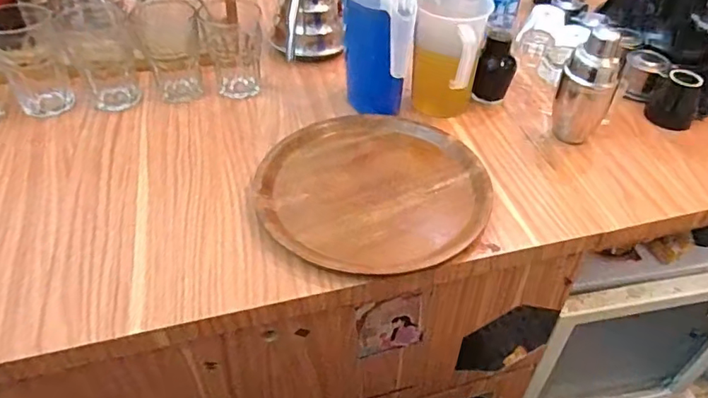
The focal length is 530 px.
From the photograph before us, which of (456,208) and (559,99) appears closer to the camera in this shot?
(456,208)

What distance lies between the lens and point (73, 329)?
540 mm

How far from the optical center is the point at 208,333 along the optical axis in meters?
0.566

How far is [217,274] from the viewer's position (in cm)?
58.9

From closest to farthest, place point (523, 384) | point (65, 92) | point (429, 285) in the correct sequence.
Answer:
point (429, 285) < point (65, 92) < point (523, 384)

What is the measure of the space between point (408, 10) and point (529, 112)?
302 millimetres

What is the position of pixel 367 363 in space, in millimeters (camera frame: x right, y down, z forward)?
(20, 215, 703)

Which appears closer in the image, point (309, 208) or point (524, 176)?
point (309, 208)

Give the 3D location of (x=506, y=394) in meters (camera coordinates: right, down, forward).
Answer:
(0.273, 0.346, 0.919)

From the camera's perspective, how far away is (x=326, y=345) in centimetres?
64.2

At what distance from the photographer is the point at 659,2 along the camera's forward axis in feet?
3.140

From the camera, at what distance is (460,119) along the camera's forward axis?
808 millimetres

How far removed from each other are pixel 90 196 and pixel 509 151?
1.803 feet

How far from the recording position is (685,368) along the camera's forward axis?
106.3cm

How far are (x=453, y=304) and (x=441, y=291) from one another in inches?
1.66

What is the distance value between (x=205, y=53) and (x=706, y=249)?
34.75 inches

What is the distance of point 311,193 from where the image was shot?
67.4 cm

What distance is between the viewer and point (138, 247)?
616mm

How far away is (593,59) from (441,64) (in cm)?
22.1

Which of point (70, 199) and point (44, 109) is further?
point (44, 109)

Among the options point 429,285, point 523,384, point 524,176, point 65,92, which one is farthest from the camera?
point 523,384

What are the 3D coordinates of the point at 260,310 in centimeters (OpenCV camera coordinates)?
(-9.4, 11.6, 56.8)

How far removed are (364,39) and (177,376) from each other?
48.1 centimetres
